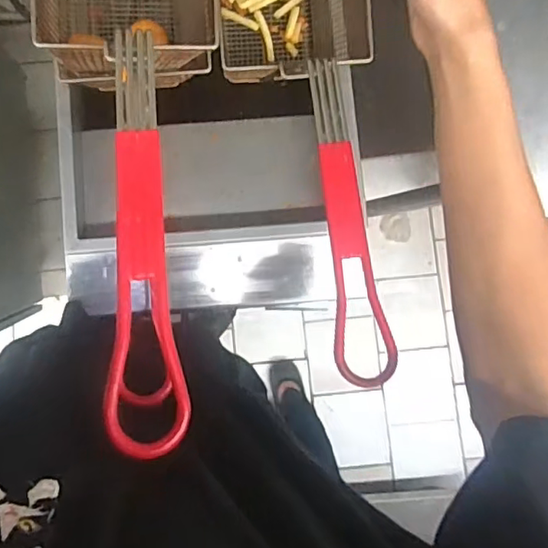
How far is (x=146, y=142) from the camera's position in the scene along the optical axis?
0.353 metres

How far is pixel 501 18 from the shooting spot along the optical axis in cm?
80.4

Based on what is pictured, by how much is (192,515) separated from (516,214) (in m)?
0.279

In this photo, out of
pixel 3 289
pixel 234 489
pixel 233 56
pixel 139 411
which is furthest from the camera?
pixel 3 289

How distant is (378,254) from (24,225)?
0.968m

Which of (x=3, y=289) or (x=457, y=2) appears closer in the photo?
(x=457, y=2)

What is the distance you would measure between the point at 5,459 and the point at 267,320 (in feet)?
4.096

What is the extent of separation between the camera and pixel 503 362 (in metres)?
0.412

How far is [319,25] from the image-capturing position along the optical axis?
0.714 metres

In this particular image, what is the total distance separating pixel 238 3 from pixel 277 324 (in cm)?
97.5

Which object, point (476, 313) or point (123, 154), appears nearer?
point (123, 154)

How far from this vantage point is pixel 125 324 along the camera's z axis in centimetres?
33.3

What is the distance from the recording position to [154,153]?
358mm

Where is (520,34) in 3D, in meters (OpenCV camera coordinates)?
(0.345, -0.347, 0.808)

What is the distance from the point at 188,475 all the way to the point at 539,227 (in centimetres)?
27.8

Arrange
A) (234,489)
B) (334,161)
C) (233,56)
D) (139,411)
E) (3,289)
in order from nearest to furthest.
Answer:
(234,489)
(139,411)
(334,161)
(233,56)
(3,289)

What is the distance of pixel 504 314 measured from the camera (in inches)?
16.05

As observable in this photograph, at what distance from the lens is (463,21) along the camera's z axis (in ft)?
1.234

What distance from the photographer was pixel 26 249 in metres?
1.199

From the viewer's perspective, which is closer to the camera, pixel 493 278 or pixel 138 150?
pixel 138 150

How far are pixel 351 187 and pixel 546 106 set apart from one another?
0.472 meters

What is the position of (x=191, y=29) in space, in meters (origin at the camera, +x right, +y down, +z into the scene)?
(-0.089, -0.266, 0.558)

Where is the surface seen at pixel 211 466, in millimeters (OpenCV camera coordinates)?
(-42, 117, 360)
